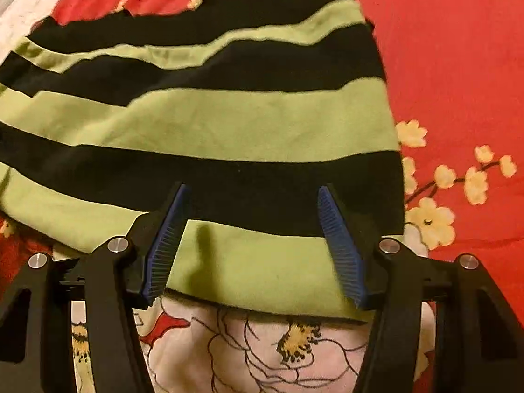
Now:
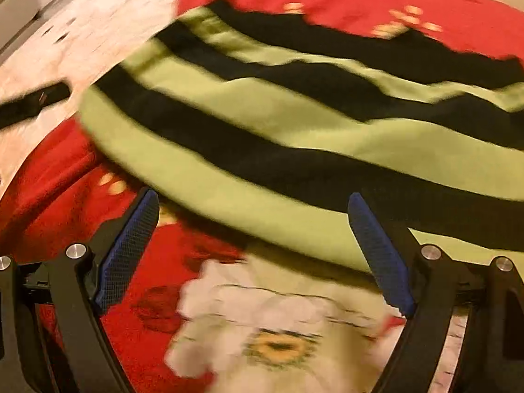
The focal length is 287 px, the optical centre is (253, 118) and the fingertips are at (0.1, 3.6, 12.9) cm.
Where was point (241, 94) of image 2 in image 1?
[37, 107]
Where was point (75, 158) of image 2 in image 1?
out of view
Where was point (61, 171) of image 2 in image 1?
out of view
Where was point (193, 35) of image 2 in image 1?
[25, 61]
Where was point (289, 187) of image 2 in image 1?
[63, 186]
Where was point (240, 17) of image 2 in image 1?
[60, 32]
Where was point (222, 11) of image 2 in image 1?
[44, 32]
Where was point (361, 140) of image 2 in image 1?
[115, 126]
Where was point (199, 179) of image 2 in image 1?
[13, 191]
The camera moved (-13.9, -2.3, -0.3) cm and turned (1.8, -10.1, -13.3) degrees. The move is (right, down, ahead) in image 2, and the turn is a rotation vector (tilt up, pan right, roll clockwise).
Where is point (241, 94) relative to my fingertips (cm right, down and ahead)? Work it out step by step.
Match in image 1: (37, 107)
Lens distortion: too large to triangulate
Estimated depth ≈ 23.7 cm
Right of the camera = (x - centre x) * depth / focal length = (241 - 253) * 23.7 / 287 = -1.0 cm
Down from the camera = (y - centre y) * depth / focal length = (94 - 118) * 23.7 / 287 = -2.0 cm
From the fingertips = (right, down, depth) - fingertips = (-1.0, -2.0, 23.7) - (0.1, 3.6, 12.9) = (-1.1, -5.6, 10.8) cm
Is that point where the fingertips would close? no
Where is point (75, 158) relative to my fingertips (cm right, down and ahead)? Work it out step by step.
Match in image 1: out of view, so can't triangulate
Estimated depth ≈ 26.5 cm
Right of the camera ≈ -19.3 cm
Down from the camera ≈ 4.4 cm
From the fingertips = (right, down, depth) - fingertips = (-19.3, 4.4, 26.5) - (0.1, 3.6, 12.9) = (-19.4, 0.8, 13.6) cm
Is that point where the fingertips would close? no
